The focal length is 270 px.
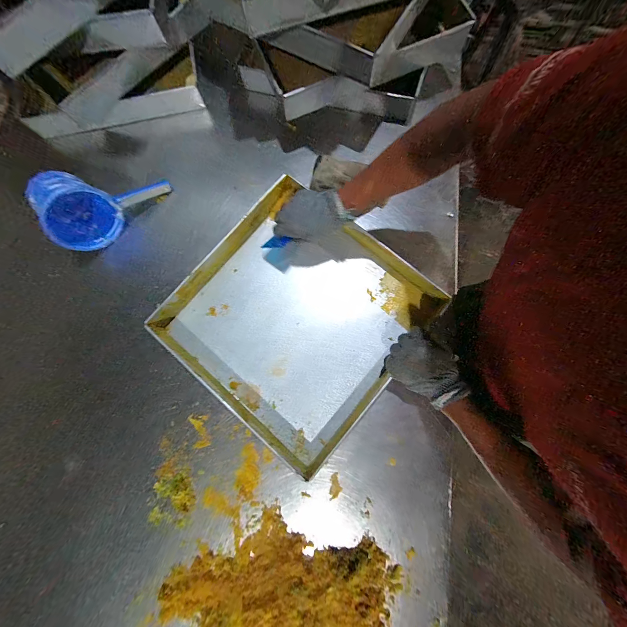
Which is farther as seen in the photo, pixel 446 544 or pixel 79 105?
pixel 79 105

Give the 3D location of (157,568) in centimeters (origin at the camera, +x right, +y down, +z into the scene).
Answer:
(-31.1, 50.8, 52.9)

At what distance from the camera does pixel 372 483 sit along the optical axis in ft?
1.789

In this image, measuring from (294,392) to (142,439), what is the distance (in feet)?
1.099

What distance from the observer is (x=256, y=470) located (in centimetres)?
55.2

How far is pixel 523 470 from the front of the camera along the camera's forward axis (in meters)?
0.399

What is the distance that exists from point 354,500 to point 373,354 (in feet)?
0.967

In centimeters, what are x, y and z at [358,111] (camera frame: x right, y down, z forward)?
(11.7, -52.2, 68.8)

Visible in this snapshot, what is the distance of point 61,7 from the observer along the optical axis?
532 mm

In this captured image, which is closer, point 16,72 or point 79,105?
point 16,72

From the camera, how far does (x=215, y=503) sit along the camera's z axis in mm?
543

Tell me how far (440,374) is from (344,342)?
7.94 inches

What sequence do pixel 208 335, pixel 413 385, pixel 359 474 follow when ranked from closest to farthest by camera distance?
pixel 413 385 < pixel 359 474 < pixel 208 335

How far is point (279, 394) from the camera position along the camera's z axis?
578 mm

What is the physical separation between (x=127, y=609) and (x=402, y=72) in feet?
4.266

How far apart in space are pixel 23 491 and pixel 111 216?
1.862ft

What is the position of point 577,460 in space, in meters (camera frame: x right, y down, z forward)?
(0.375, 0.208, 0.377)

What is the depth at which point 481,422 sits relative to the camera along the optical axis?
0.445m

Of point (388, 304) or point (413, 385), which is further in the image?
point (388, 304)

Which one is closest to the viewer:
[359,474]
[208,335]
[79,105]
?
[359,474]

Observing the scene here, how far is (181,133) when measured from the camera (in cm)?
78.8

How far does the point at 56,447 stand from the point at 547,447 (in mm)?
851

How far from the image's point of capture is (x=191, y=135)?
80.0 cm
